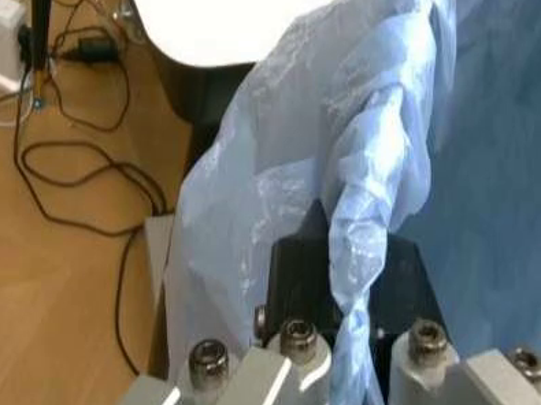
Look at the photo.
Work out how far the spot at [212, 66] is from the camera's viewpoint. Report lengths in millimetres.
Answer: about 258 millimetres
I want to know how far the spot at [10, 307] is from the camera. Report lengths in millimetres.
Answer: about 929 millimetres
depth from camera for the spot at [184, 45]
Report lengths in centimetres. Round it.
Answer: about 26 centimetres
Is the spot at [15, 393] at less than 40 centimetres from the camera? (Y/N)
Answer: N
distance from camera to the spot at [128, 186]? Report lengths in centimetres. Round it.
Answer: about 115 centimetres
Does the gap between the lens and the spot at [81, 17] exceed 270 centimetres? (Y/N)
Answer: N
